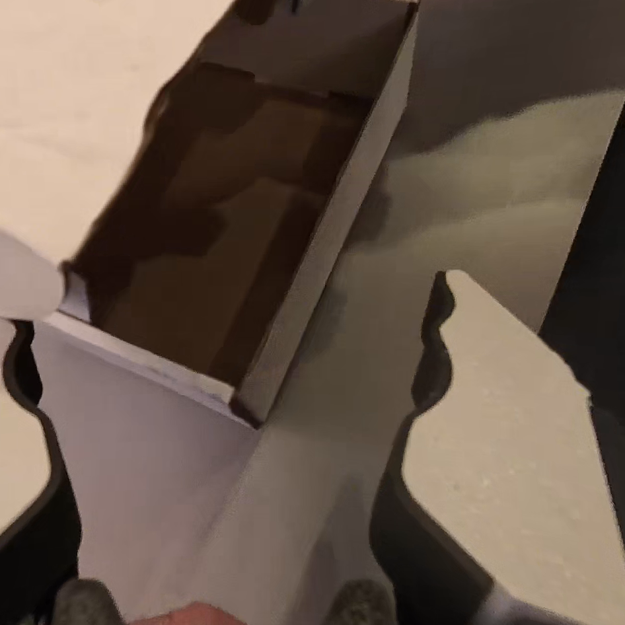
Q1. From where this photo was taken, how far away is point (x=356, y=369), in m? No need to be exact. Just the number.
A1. 0.21

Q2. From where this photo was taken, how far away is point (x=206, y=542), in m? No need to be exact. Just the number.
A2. 0.19

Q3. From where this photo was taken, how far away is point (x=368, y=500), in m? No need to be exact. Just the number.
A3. 0.19

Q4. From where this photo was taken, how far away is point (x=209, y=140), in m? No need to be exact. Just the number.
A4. 0.23

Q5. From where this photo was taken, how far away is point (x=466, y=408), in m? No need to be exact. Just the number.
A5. 0.09

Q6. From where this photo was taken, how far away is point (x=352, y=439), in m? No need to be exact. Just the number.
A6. 0.20

